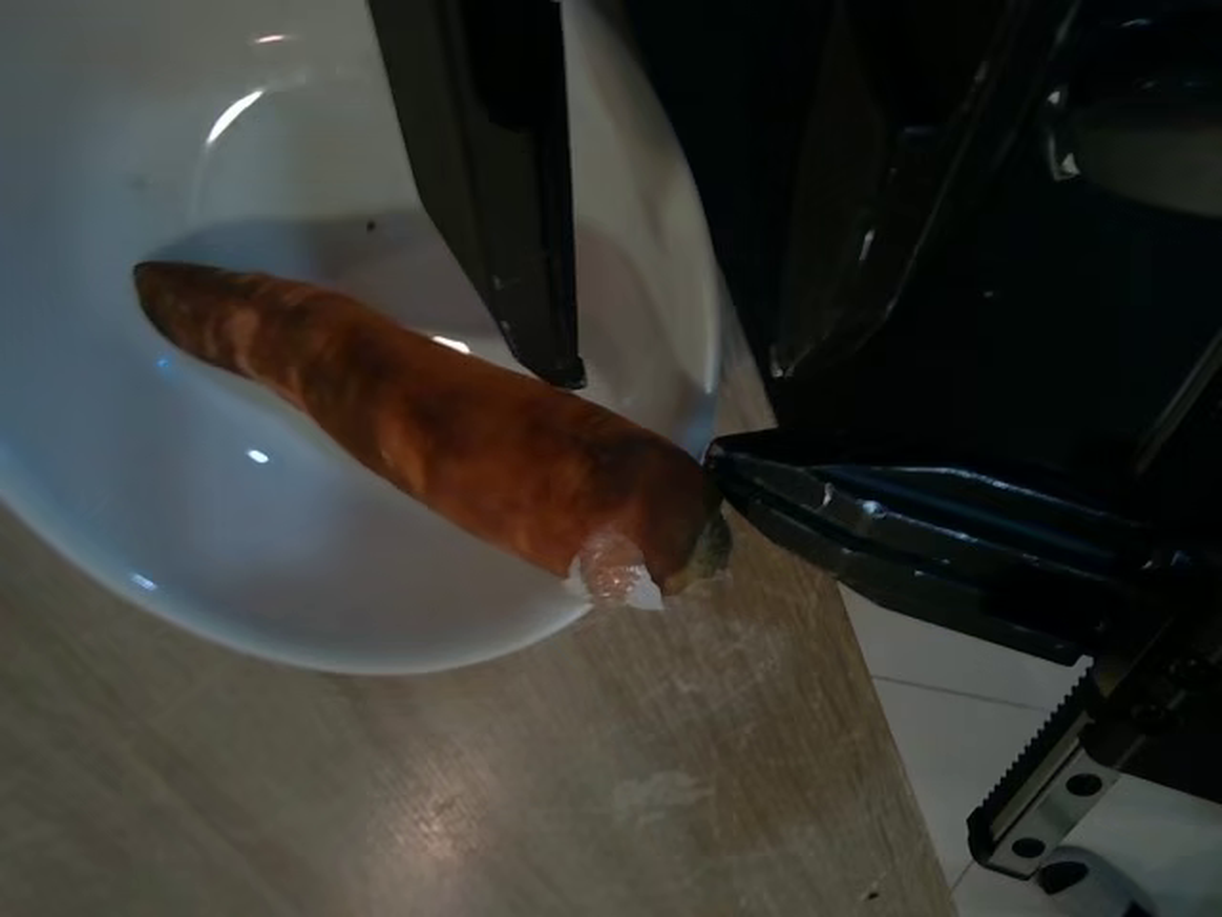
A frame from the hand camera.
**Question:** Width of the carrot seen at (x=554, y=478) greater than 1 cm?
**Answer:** yes

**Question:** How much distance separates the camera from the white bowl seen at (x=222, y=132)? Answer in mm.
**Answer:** 149 mm

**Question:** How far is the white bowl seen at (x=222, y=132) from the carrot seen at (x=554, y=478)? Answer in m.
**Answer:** 0.102 m

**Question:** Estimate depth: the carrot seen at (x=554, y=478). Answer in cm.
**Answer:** 11.4 cm

